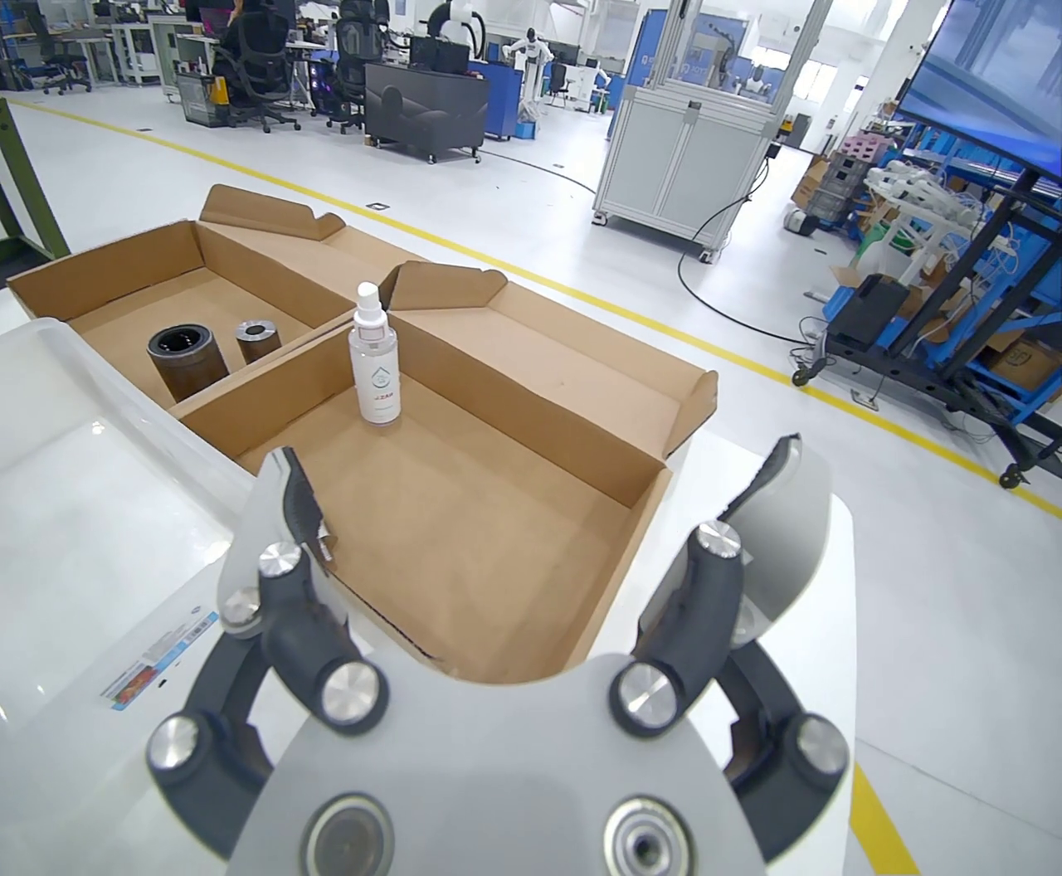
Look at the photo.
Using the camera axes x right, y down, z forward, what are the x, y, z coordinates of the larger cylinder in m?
(-0.288, -0.052, 0.334)
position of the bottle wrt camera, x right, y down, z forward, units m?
(-0.126, -0.048, 0.346)
